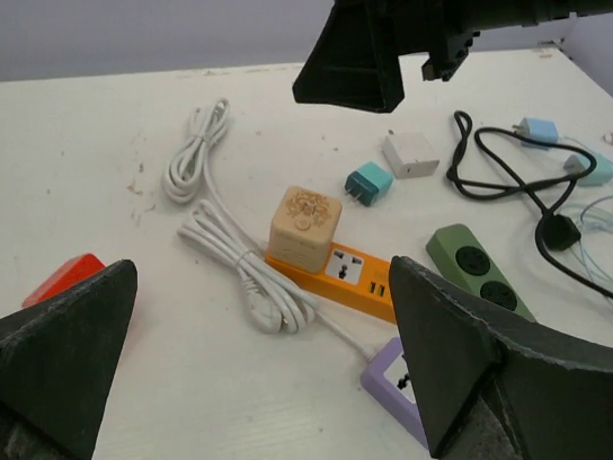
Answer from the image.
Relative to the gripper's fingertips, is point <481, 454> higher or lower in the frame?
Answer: lower
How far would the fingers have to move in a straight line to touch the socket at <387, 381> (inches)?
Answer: 11.0 in
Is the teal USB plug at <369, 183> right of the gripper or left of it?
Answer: right
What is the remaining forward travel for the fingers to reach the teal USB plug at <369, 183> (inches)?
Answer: 11.0 in
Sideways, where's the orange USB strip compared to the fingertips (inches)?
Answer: 2.9 in right
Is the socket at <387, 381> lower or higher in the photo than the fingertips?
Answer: lower
